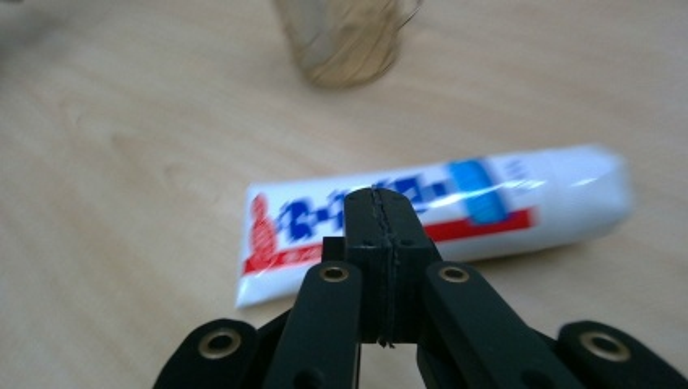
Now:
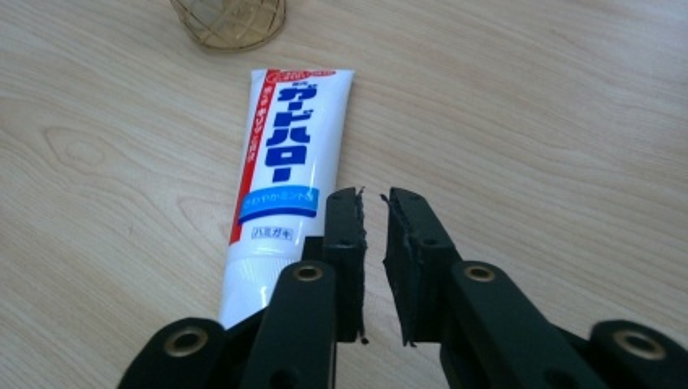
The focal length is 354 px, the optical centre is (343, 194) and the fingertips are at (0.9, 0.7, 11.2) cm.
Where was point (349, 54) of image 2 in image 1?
[466, 88]
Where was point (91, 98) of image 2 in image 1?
[208, 137]
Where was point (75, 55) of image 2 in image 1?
[193, 98]
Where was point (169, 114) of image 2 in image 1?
[278, 154]
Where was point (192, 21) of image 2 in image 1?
[304, 61]
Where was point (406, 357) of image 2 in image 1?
out of view
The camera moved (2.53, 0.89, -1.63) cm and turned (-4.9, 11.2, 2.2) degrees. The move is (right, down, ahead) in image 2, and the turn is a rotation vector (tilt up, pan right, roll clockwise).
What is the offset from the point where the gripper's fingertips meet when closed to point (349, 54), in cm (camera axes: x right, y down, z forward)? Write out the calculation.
In image 1: (466, 88)
Lens distortion: small
Without the rotation = (466, 88) rotated by (4.9, -11.2, -2.2) degrees = (390, 56)
Disparity in x = 390 − 349 = 41 px
Pixels from centre = 390 − 343 = 47 px
Depth = (focal length × move right − pixels from centre × move ahead) / disparity = (354 × 2.53 − 47 × (-1.63)) / 41 = (895.62 − (-76.61)) / 41 = 972.23 / 41 = 23.7 cm
Right of the camera = (x − centre x) × depth / focal length = (349 − 343) × 23.7 / 354 = 0.4 cm
Down from the camera = (y − centre y) × depth / focal length = (54 − 194) × 23.7 / 354 = -9.4 cm
Offset = (right, down, depth) − fingertips = (0.4, -9.4, 23.7) − (0.9, 0.7, 11.2) = (-0.5, -10.1, 12.5) cm
Between the fingers? no
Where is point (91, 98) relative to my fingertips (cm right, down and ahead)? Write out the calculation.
In image 1: (208, 137)
Lens distortion: small, but there's too little parallax to triangulate reliably
Estimated depth ≈ 21.1 cm
Right of the camera ≈ -15.2 cm
Down from the camera ≈ -5.8 cm
Offset = (right, down, depth) − fingertips = (-15.2, -5.8, 21.1) − (0.9, 0.7, 11.2) = (-16.1, -6.5, 9.9) cm
Between the fingers? no
